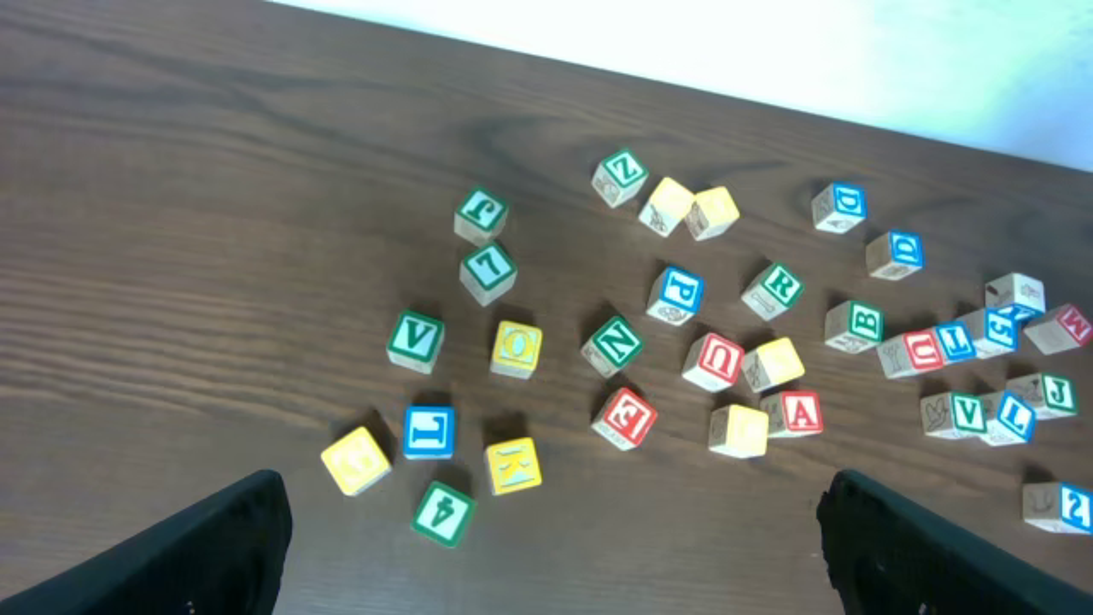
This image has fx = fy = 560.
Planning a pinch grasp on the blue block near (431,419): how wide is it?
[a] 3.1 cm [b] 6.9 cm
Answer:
a
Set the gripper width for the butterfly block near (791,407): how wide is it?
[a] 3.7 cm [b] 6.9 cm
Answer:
a
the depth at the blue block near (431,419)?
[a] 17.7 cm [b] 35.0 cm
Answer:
b
